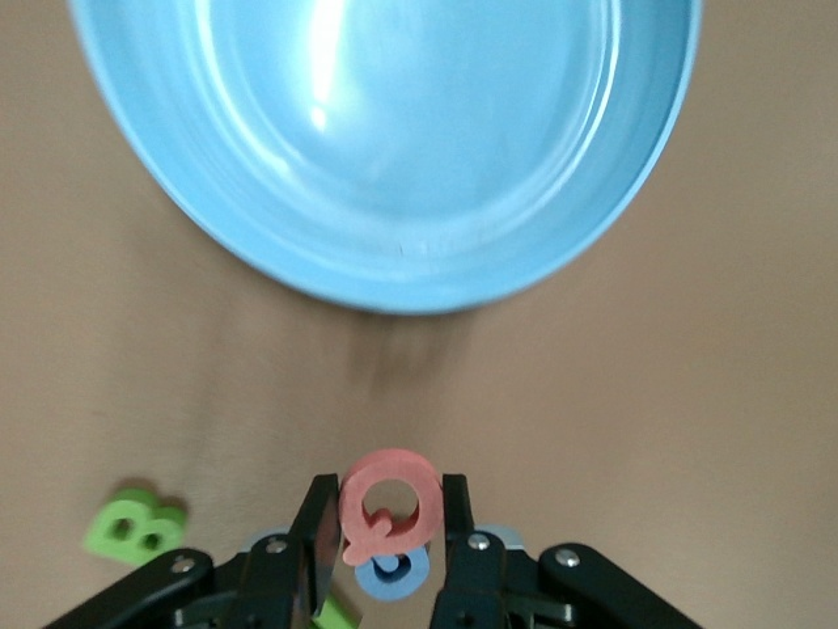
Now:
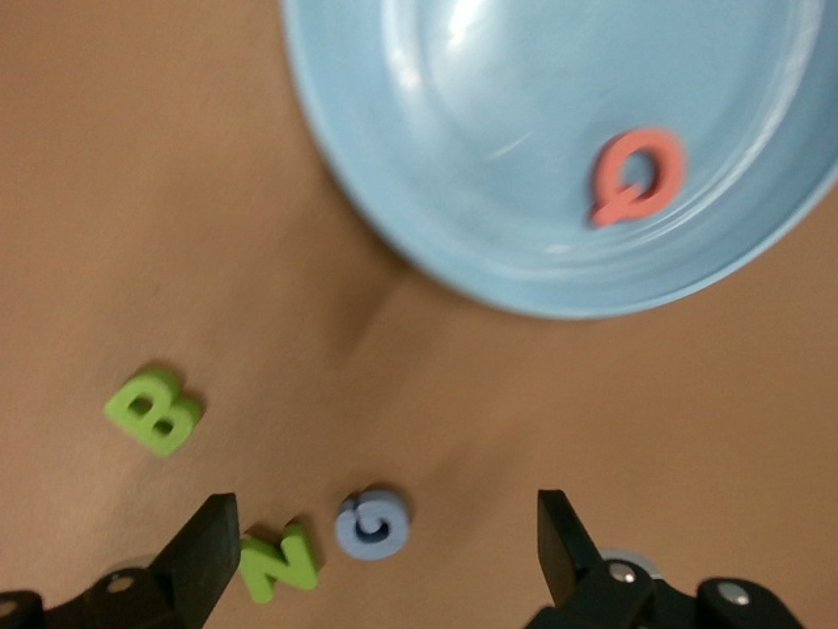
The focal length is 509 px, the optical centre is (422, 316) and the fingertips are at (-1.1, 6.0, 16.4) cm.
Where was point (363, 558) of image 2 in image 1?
[396, 598]
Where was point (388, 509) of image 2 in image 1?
[400, 542]
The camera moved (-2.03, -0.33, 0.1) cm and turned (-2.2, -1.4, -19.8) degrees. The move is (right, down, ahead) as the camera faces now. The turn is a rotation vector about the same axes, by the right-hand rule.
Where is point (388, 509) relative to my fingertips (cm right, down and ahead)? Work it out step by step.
Same point in image 1: (400, 542)
Lens distortion: small
Without the rotation = (400, 542) rotated by (2.2, 1.4, 19.8) degrees = (342, 501)
Disparity in x = 342 - 388 = -46 px
Pixels from centre = 342 - 422 = -80 px
Depth = (focal length * move right - pixels from centre * move ahead) / disparity = (509 * (-2.03) - (-80) * 0.1) / (-46) = (-1033.27 - (-8)) / (-46) = -1025.27 / (-46) = 22.3 cm
Right of the camera = (x - centre x) * depth / focal length = (388 - 422) * 22.3 / 509 = -1.5 cm
Down from the camera = (y - centre y) * depth / focal length = (509 - 316) * 22.3 / 509 = 8.5 cm
From the fingertips = (right, down, depth) - fingertips = (-1.5, 8.5, 22.3) - (-1.1, 6.0, 16.4) = (-0.4, 2.5, 5.9) cm
If I closed now, would that point be between the fingertips? no
